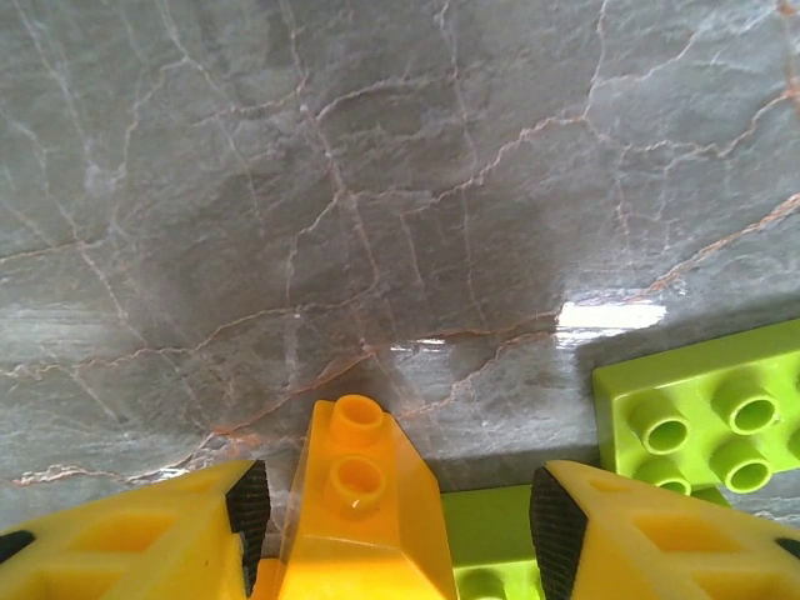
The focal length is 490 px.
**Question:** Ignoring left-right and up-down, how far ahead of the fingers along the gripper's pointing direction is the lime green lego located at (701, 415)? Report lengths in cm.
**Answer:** 0.7 cm.

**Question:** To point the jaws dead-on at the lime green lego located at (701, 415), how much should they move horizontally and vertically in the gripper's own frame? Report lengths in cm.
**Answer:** 5.9 cm to the right, then 1.1 cm up.

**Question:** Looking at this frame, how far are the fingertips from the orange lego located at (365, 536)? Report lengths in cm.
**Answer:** 1.8 cm.

